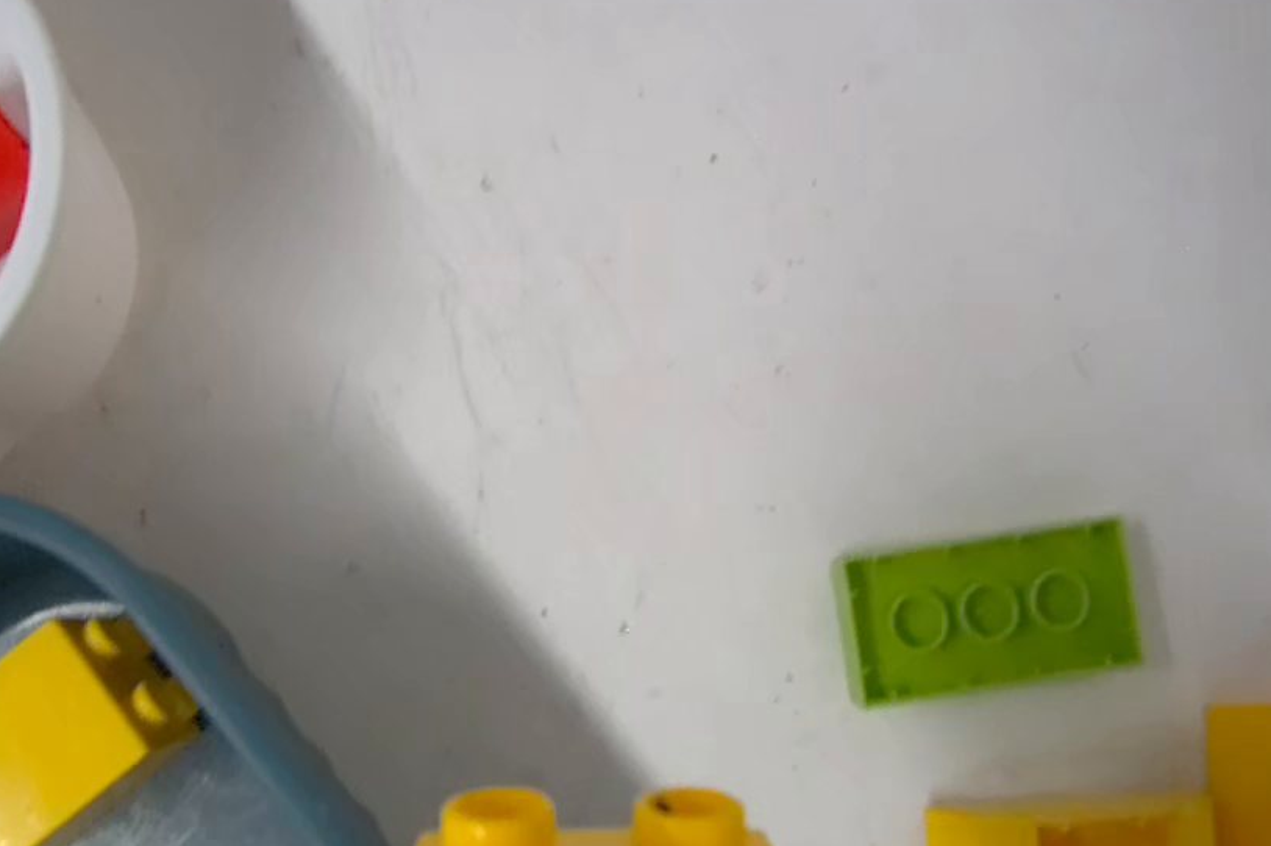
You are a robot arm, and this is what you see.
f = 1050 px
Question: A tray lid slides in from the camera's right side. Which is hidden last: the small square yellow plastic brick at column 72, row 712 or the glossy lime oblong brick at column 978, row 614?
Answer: the small square yellow plastic brick

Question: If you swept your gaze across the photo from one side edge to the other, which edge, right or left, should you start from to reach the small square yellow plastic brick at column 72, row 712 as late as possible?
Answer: right

